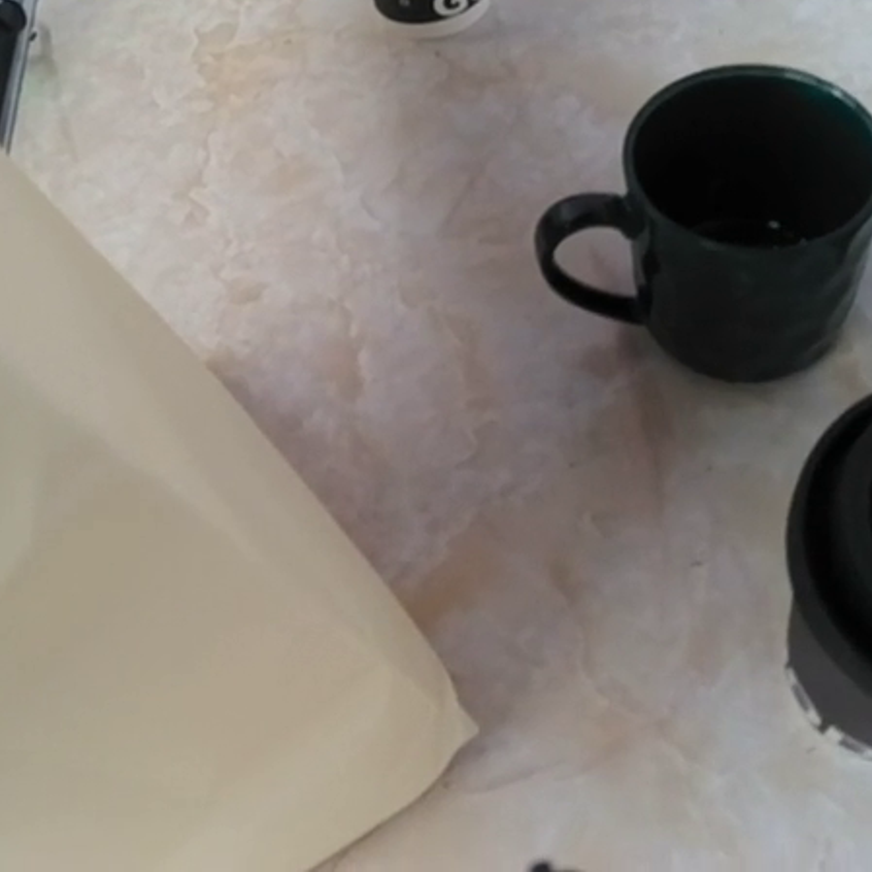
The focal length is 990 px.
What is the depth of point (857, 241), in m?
0.29
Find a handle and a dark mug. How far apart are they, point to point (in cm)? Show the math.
Handle: pixel (595, 210), depth ≈ 32.7 cm
Dark mug: pixel (756, 164), depth ≈ 35.2 cm
Offset in the image plane ≈ 7.6 cm
Depth offset = 35.2 − 32.7 = 2.5 cm
Straight-line distance = √(offset in the image plane² + depth offset²) = √(7.6² + 2.5²) = 8.0 cm
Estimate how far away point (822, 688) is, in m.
0.25
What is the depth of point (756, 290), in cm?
30.1
